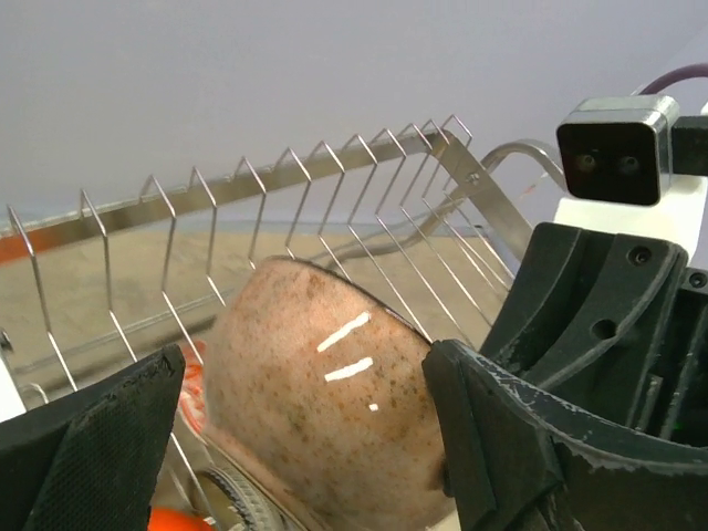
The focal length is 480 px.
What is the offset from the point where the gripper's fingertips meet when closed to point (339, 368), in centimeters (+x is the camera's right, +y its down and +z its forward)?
(0.7, 0.7, 0.7)

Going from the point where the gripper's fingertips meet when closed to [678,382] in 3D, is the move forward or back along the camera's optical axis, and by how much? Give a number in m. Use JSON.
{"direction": "forward", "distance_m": 0.039}

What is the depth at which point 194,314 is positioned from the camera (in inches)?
24.53

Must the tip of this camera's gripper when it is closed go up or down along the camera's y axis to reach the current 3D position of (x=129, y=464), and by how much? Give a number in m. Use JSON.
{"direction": "down", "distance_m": 0.019}

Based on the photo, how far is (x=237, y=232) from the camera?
722 millimetres

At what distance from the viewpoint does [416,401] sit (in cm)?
15.2

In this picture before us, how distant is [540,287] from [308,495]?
0.124 m

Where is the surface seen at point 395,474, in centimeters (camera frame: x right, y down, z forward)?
(1.3, 6.7, 15.2)

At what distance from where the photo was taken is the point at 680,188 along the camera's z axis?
0.200 meters

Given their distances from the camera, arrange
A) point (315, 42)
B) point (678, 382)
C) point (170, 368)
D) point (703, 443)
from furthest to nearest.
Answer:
point (315, 42), point (703, 443), point (678, 382), point (170, 368)

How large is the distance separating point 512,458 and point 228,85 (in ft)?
1.740

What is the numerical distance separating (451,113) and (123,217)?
0.541 meters

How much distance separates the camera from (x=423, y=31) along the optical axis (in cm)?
55.3

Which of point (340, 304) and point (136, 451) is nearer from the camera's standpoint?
point (136, 451)

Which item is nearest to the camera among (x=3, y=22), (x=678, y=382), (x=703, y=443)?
(x=678, y=382)

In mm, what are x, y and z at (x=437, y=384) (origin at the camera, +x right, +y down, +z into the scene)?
(25, 36, 146)

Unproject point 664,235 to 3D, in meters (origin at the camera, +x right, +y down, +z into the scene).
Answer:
(0.128, -0.013, 0.198)

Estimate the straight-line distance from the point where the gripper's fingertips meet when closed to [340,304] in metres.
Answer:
0.021

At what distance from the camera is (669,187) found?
20.2 centimetres

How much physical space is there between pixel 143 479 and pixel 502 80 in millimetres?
675

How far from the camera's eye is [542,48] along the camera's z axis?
0.632 meters

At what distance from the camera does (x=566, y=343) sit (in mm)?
179

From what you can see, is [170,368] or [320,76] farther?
[320,76]

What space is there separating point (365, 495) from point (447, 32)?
1.800 feet

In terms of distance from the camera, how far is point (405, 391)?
5.97 inches

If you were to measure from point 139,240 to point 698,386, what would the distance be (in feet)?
2.054

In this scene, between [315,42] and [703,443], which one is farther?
[315,42]
